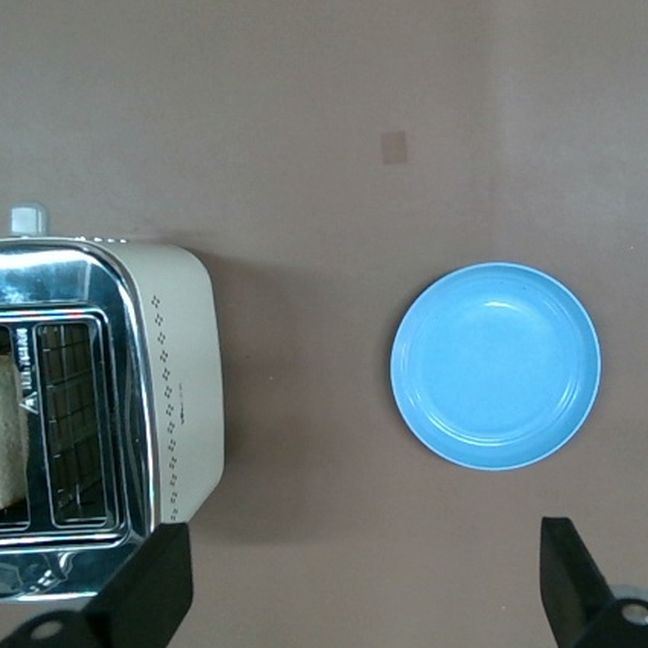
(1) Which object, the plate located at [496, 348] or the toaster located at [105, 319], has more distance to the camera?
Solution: the plate
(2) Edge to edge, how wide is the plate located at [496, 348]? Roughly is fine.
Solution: roughly 8 inches
